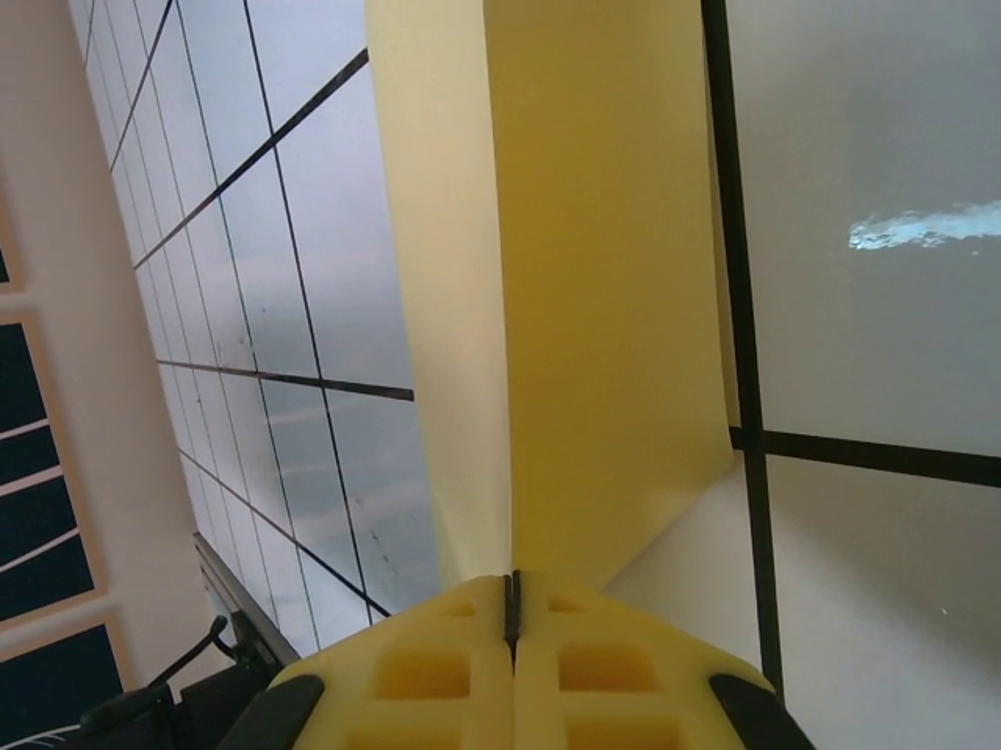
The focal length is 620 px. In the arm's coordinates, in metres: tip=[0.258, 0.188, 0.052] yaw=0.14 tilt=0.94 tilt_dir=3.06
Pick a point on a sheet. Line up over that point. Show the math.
Sheet: at (602, 282)
Where the gripper would land: (595, 569)
Error right in the picture ≈ 0.000 m
Error up in the picture ≈ 0.048 m
Picture right, in the arm's axes = (cos(yaw), sin(yaw)) = (cos(0.14), sin(0.14)) = (0.990, 0.140)
Picture up, in the arm's axes = (-sin(yaw), cos(yaw)) = (-0.140, 0.990)
Move = error right · picture right + error up · picture up = 0.000 · (0.990, 0.140) + 0.048 · (-0.140, 0.990) = (-0.007, 0.048) m
Goal = tip + move = (0.258, 0.188) + (-0.007, 0.048) = (0.251, 0.236) m
Distance to move = √((-0.007)² + 0.048²) = 0.049 m
Lined up already (within 0.02 m)? 0.049 ≥ 0.02, so no
